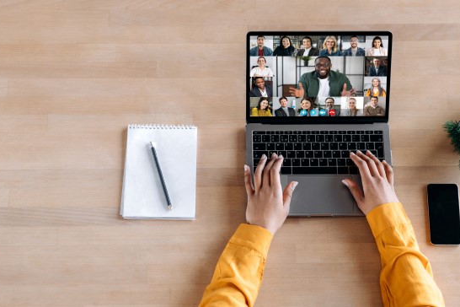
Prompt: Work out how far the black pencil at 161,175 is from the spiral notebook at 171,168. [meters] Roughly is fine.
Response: 0.03 m

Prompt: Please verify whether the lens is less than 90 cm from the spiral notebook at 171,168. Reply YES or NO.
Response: NO

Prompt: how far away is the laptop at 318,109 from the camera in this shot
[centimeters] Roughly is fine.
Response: 131 cm

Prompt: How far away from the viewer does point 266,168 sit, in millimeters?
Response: 1311 mm

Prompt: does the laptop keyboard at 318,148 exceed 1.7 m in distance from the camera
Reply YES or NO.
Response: NO

